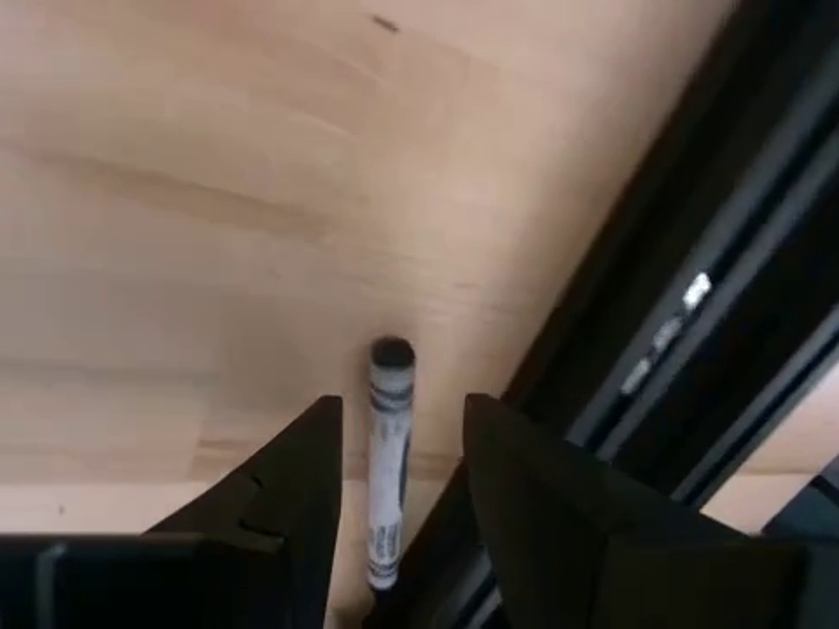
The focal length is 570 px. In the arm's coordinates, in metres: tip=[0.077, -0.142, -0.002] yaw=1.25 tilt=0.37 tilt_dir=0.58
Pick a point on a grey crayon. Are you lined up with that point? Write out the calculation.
Grey crayon: pixel (388, 460)
Where the gripper would land: (402, 399)
Error right in the image ≈ -0.003 m
Error up in the image ≈ -0.016 m
Image right, in the arm's axes = (cos(yaw), sin(yaw)) = (cos(1.25), sin(1.25)) = (0.315, 0.949)
Image up, in the arm's axes = (-sin(yaw), cos(yaw)) = (-0.949, 0.315)
Move = error right × image right + error up × image up = -0.003 × (0.315, 0.949) + (-0.016) × (-0.949, 0.315) = (0.014, -0.008) m
New position = tip + move = (0.077, -0.142) + (0.014, -0.008) = (0.091, -0.150) m
Distance to move = √(0.014² + (-0.008)²) = 0.016 m
Lined up (within 0.02 m)? 0.016 < 0.02, so yes
